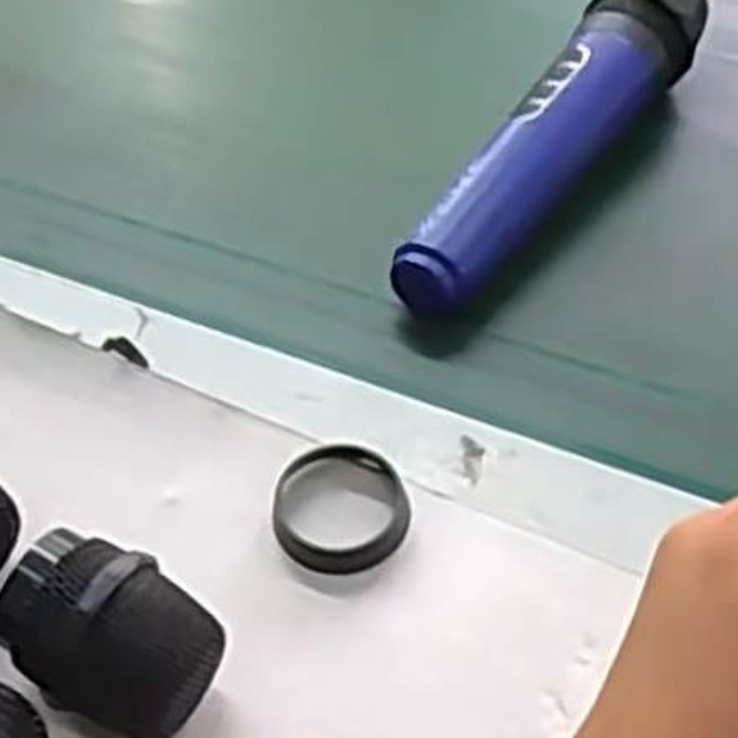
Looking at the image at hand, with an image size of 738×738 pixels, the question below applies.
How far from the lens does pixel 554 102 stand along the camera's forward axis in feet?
1.74

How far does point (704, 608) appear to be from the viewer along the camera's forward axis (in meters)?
0.23

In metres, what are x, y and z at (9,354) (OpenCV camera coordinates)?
(-0.131, -0.005, 0.474)

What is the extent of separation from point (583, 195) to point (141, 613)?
0.27 meters

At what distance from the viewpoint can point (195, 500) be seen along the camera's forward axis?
43.5 centimetres

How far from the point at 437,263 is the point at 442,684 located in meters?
0.17

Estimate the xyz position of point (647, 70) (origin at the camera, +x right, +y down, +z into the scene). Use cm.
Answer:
(11.3, -12.2, 55.6)

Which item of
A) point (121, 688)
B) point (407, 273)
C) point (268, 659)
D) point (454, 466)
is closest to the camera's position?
point (121, 688)

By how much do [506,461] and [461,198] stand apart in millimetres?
109

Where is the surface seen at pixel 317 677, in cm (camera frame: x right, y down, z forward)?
(-1.5, 9.2, 39.1)

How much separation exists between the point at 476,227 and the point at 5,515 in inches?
8.01

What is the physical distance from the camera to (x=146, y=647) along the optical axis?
358 millimetres

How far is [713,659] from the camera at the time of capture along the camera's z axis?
229 millimetres

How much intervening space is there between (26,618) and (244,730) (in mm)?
72

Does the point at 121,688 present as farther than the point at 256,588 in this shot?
No

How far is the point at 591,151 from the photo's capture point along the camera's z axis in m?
0.54

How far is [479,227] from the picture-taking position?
0.50 metres

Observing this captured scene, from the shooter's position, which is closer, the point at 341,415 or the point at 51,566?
the point at 51,566

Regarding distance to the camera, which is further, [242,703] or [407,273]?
[407,273]

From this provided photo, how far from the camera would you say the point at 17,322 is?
0.48 m

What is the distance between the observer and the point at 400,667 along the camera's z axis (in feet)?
1.29

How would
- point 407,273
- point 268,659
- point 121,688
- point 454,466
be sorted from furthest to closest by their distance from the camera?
point 407,273 → point 454,466 → point 268,659 → point 121,688

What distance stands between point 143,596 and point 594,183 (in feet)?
0.91
